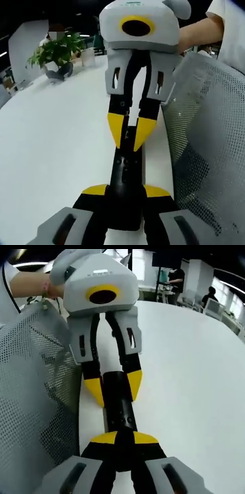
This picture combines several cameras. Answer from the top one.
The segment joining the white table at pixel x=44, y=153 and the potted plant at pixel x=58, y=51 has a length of 0.572 meters.
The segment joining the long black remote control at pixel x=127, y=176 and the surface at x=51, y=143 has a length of 0.166 meters.
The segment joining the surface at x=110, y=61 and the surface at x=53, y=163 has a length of 0.181 meters.
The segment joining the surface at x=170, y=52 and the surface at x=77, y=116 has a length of 0.227 meters.
